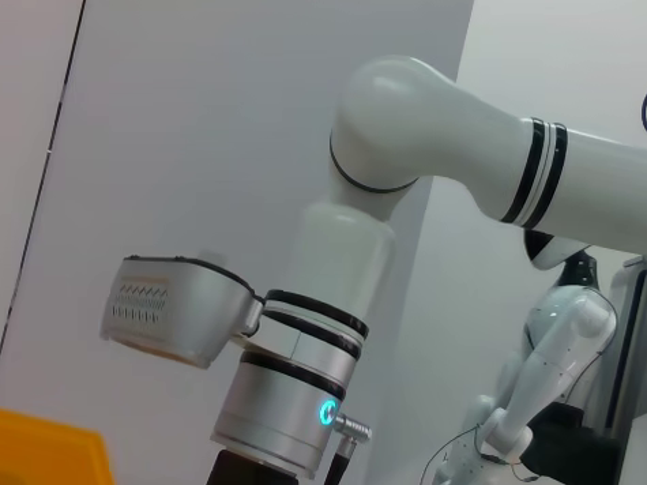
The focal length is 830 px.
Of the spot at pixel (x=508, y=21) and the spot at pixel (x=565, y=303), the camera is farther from the spot at pixel (x=508, y=21).
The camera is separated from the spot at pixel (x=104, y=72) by 0.85 metres.
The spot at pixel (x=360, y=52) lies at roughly 0.85 metres from the camera.
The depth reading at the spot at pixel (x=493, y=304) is 2.31 metres.
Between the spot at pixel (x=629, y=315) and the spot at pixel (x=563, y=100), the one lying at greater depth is the spot at pixel (x=563, y=100).
